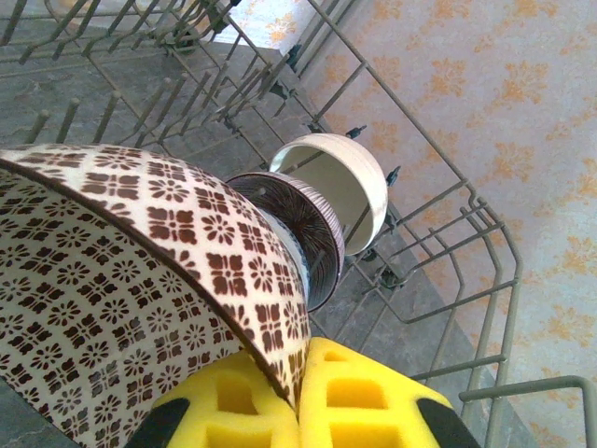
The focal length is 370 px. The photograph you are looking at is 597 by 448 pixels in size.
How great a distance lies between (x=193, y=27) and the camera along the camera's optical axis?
41.6cm

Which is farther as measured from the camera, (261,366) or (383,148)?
(383,148)

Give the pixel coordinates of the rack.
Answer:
[448, 201]

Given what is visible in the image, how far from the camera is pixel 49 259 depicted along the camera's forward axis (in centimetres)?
12.6

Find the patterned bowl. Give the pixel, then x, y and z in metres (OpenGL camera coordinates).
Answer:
(140, 281), at (-0.063, -0.023, -0.141)

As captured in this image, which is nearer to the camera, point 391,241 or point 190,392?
point 190,392

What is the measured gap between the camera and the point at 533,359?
49.9cm

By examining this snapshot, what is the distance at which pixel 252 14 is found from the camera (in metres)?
0.51

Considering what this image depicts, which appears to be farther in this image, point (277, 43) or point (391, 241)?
point (277, 43)

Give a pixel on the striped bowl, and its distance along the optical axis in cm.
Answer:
(298, 233), 24.7 cm

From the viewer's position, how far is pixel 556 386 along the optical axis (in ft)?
0.64

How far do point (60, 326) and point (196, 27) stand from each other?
386mm

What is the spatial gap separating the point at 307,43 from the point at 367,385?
24.19 inches

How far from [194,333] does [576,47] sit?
0.48m

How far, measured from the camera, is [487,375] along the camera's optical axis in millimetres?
475

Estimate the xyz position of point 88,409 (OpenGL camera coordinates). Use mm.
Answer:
(-77, -67, -129)

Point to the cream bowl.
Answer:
(341,176)

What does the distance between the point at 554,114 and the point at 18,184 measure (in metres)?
0.50

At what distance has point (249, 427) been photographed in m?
0.06

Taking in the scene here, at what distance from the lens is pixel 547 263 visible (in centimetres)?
46.2

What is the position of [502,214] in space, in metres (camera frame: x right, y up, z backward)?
(0.267, 0.009, -0.483)
